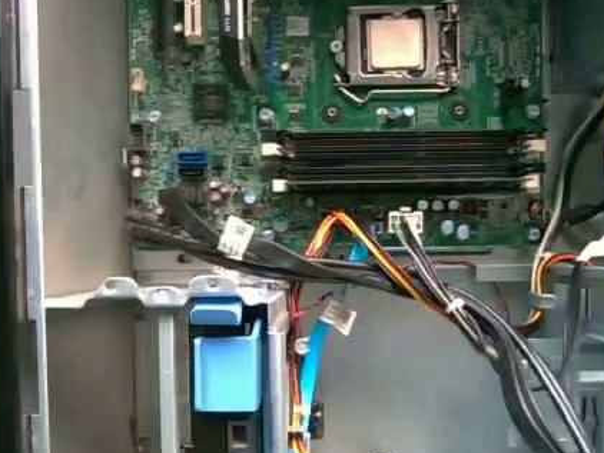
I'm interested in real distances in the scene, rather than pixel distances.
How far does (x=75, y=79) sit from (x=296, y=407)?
188 millimetres

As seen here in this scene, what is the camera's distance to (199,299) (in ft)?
0.650

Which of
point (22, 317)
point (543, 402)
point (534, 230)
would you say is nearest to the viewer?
point (22, 317)

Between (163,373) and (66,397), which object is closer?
(163,373)

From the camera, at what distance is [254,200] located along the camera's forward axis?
0.332m

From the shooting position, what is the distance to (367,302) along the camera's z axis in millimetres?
350

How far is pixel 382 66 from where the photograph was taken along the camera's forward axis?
334mm

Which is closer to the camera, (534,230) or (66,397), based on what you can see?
(66,397)

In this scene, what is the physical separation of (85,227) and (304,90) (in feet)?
0.482

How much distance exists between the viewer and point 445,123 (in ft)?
1.101

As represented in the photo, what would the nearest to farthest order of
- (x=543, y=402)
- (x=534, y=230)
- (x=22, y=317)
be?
1. (x=22, y=317)
2. (x=543, y=402)
3. (x=534, y=230)

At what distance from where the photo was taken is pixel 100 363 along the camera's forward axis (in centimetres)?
29.5

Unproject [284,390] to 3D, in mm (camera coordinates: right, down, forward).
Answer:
(-7, 63, 213)

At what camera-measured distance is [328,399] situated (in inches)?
13.75

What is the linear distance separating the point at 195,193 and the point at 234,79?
2.91 inches

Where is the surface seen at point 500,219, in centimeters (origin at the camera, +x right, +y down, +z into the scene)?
(11.8, -0.4, 33.3)

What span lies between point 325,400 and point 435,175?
154 millimetres

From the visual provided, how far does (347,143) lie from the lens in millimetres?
331

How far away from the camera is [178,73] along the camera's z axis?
34.4 cm

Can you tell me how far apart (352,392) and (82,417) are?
0.160 metres

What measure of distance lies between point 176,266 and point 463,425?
205 mm

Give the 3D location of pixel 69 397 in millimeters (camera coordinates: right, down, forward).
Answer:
(-106, 78, 256)
